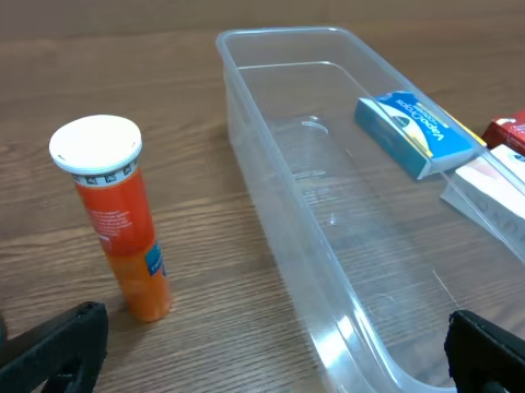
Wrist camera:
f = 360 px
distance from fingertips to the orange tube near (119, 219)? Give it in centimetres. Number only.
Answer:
9.4
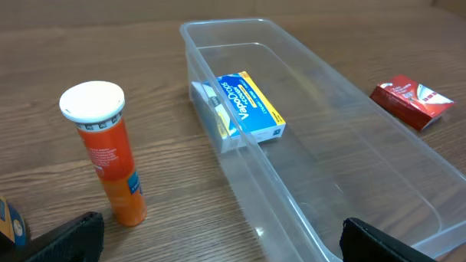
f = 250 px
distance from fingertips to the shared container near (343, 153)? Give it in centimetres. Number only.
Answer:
23.7
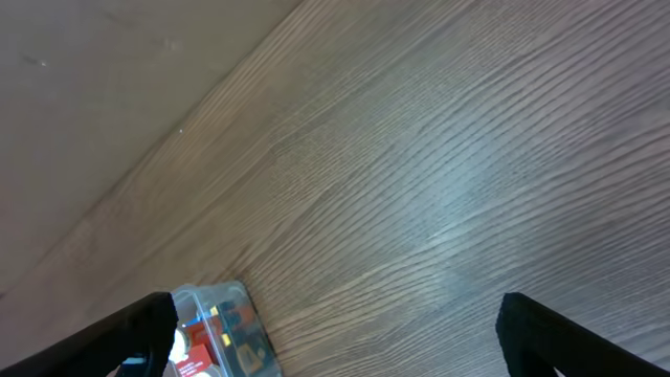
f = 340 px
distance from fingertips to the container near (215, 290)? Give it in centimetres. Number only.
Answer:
41.4
